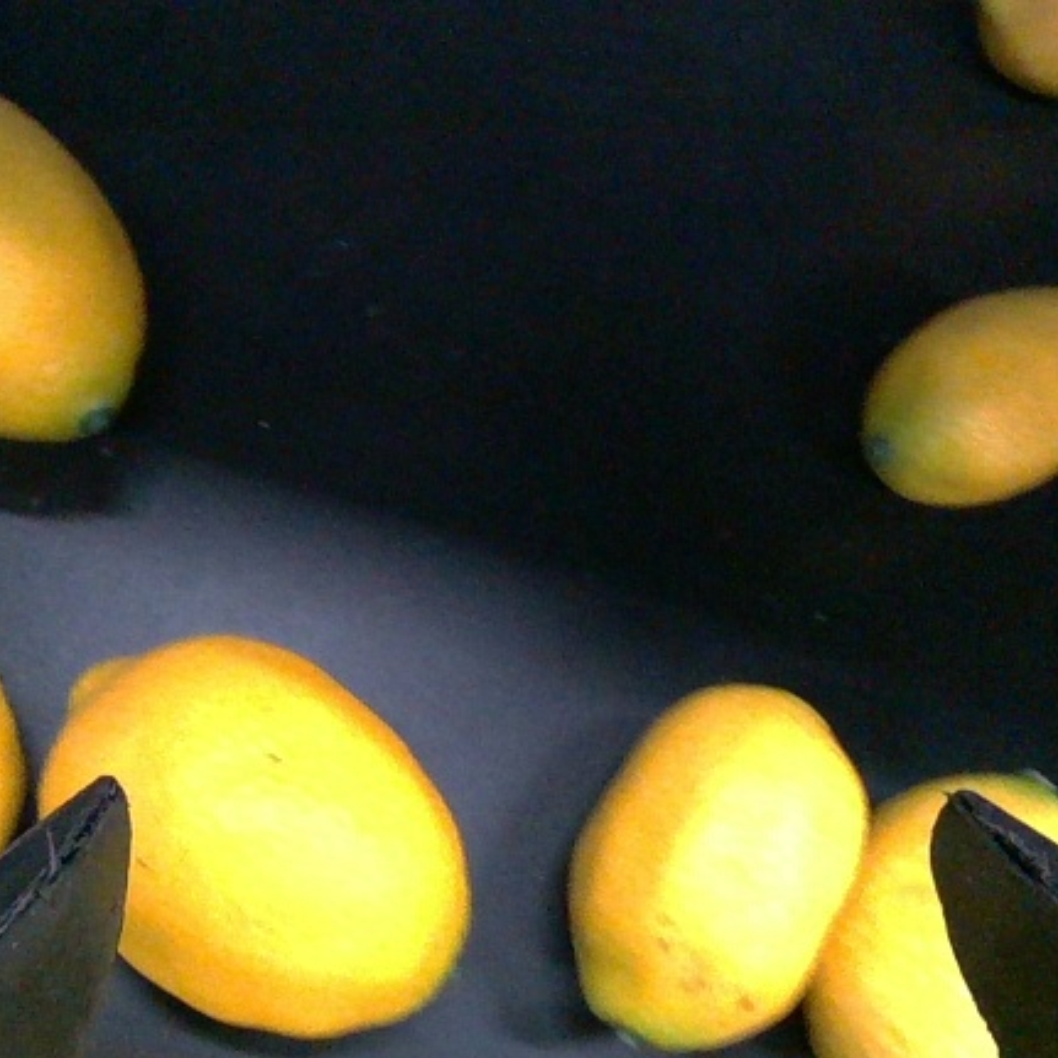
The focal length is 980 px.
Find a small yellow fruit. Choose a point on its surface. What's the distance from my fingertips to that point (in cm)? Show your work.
Where the fingertips would meet: pixel (526, 820), depth ~ 10.0 cm
Small yellow fruit: pixel (713, 865), depth ~ 19.0 cm
Ahead = object depth - fingertip depth = 19.0 - 10.0 = 9.0 cm
Right of the fingertips ~ 4.3 cm
Down from the fingertips ~ 2.9 cm
Straight-line distance = sqrt(ahead**2 + right**2 + down**2) = sqrt(9.0**2 + 4.3**2 + 2.9**2) = 10.4 cm
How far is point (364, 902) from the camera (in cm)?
16.8
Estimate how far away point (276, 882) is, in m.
0.164
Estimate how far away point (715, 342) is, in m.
0.293
